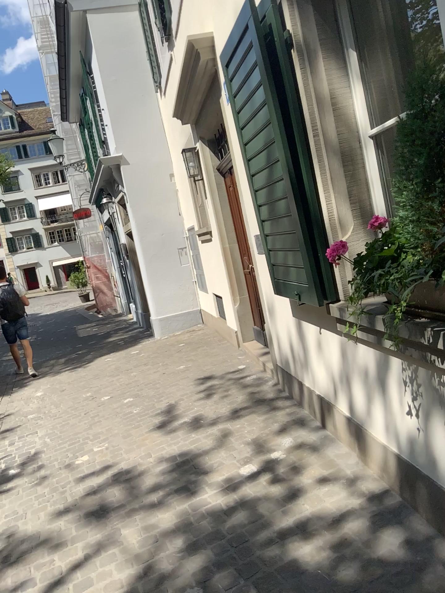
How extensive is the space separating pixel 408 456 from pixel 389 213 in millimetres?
1059

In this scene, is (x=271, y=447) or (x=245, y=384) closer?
(x=271, y=447)

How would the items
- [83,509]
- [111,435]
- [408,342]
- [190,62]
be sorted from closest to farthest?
[408,342] < [83,509] < [111,435] < [190,62]

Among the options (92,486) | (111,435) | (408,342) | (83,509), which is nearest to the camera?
(408,342)

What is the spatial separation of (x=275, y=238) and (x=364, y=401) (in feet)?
3.34

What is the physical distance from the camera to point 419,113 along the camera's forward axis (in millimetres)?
1575

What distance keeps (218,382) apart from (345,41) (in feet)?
10.3

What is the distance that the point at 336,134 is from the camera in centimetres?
231

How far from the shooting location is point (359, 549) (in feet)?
6.50

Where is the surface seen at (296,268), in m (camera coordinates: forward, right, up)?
(2.66, 0.39, 0.14)

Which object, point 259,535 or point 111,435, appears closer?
point 259,535

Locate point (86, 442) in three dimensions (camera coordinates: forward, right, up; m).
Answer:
(3.88, -1.08, -1.16)

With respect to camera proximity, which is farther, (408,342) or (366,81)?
(366,81)

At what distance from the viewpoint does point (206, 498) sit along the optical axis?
8.68ft

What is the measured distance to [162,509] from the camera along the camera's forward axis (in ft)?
8.69

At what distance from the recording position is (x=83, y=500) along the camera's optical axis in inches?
117

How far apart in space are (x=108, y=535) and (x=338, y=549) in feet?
3.95

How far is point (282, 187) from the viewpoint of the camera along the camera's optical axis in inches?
99.8

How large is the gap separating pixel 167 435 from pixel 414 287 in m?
2.47

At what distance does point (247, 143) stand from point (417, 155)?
4.48 feet

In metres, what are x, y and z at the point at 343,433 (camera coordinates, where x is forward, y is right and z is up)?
(2.78, 0.67, -0.78)

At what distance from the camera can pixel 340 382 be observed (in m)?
2.74

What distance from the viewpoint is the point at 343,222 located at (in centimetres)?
237
